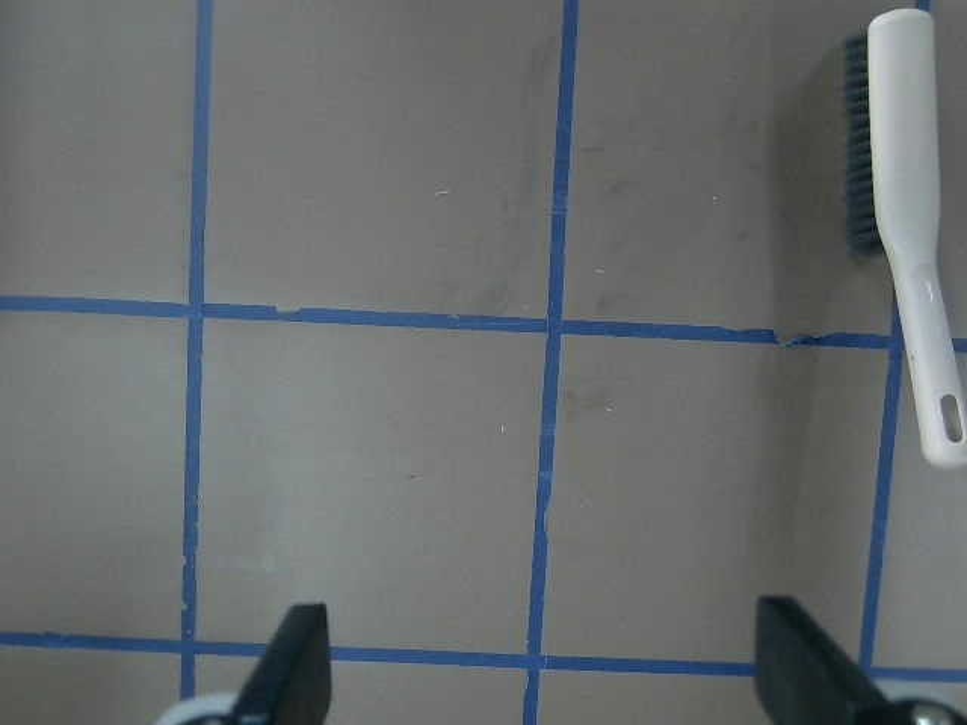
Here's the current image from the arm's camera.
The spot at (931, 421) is 3.2 inches above the table.
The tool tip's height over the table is 12.8 inches.
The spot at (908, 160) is 2.0 inches above the table.
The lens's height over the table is 18.9 inches.
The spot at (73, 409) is 0.0 inches above the table.
